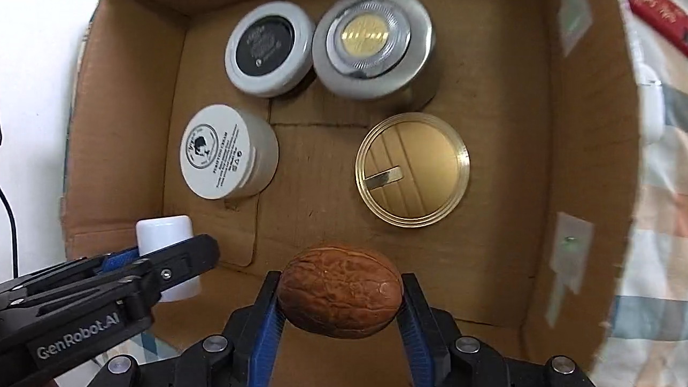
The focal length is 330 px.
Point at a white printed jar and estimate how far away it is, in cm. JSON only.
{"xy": [228, 150], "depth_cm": 21.1}
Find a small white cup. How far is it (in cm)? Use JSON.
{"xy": [160, 232], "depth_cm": 15.0}
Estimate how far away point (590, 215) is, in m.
0.104
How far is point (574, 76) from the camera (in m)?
0.124
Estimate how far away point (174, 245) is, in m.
0.141
